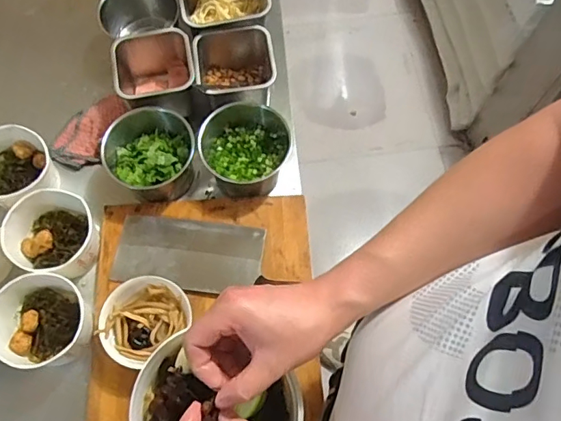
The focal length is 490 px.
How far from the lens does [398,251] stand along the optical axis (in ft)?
1.333

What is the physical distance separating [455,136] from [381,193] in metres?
0.343

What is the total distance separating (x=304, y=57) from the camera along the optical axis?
6.624ft

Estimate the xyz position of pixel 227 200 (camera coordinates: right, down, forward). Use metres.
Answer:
(-0.080, -0.015, 0.735)

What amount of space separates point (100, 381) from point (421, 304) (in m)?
0.444

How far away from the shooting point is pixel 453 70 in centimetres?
183.3

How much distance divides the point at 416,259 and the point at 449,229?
35 millimetres

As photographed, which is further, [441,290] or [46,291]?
[46,291]

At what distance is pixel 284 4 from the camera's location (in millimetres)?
1983

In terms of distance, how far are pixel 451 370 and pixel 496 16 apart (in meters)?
1.451

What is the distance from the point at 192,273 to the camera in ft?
2.226

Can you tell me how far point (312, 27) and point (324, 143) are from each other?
584 mm

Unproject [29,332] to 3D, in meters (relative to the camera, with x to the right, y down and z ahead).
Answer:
(-0.326, 0.158, 0.621)

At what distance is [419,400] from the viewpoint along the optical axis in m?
0.312

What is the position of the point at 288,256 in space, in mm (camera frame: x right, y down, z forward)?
(11, 66, 697)

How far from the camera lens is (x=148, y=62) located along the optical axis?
80.8 centimetres

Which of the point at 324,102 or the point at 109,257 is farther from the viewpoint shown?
the point at 324,102

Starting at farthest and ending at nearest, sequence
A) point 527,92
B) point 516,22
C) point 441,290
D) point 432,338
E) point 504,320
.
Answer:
point 527,92 → point 516,22 → point 441,290 → point 432,338 → point 504,320

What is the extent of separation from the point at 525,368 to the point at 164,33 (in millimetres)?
694

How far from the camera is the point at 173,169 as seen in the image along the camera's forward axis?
732mm

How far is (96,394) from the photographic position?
0.617m

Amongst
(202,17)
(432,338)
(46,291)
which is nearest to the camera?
(432,338)

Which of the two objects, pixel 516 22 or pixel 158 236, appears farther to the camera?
pixel 516 22
